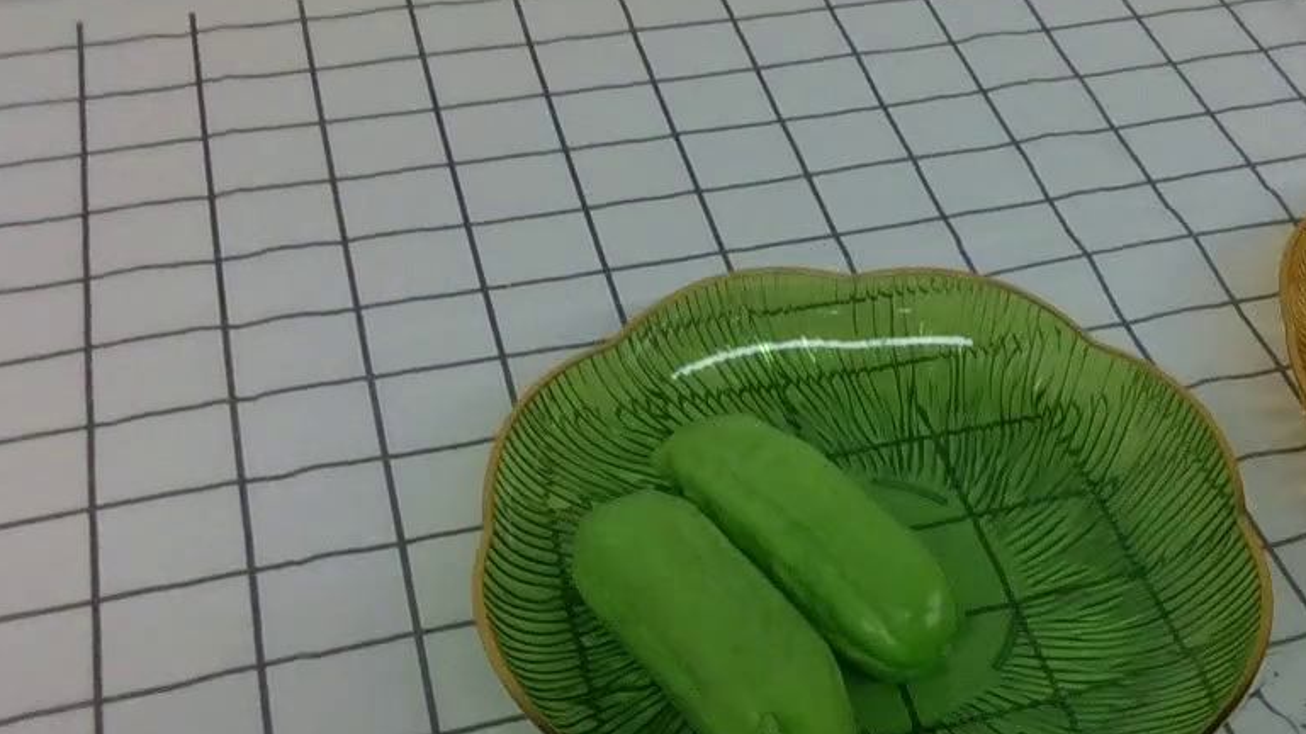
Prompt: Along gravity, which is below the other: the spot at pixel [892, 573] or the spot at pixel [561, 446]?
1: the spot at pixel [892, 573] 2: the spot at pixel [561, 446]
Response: 2

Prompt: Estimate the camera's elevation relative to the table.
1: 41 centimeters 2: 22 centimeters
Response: 1

